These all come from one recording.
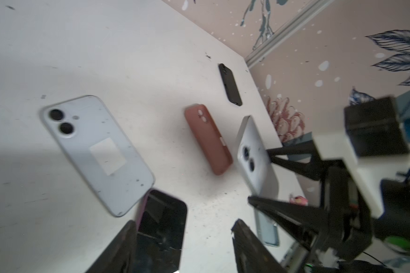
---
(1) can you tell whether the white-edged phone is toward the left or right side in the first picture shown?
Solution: left
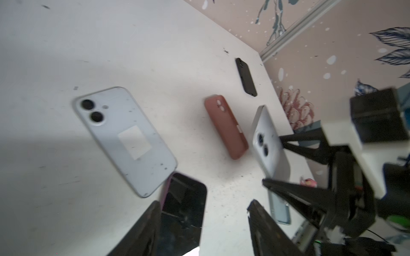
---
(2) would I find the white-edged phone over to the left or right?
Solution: left
